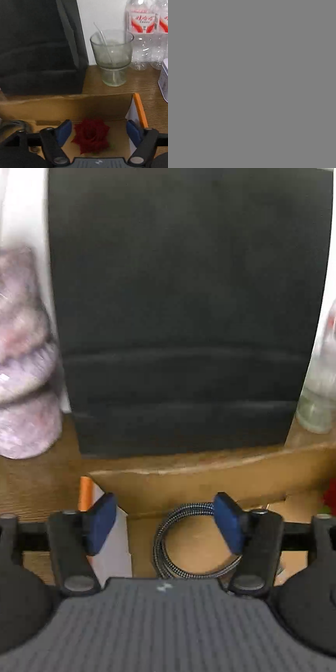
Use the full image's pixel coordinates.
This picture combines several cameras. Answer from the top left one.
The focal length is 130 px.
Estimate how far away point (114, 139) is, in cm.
19.8
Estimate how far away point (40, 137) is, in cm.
7.8
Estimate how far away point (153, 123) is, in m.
0.21
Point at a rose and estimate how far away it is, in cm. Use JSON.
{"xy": [91, 136], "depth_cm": 18.1}
